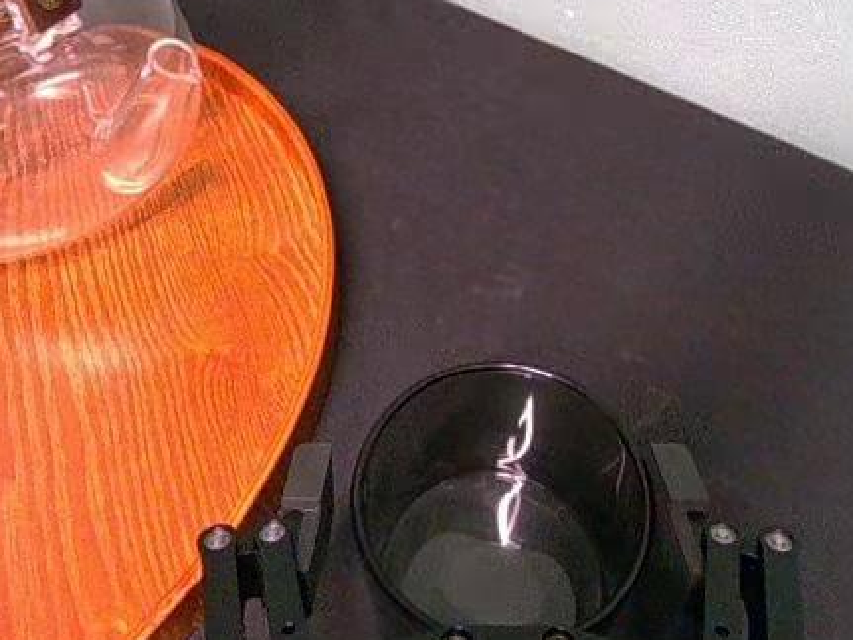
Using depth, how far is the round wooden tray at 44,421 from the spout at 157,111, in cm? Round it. 10 cm
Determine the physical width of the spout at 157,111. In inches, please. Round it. 1 in
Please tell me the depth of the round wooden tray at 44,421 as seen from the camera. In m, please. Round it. 0.24 m
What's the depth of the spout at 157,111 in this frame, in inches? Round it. 9 in
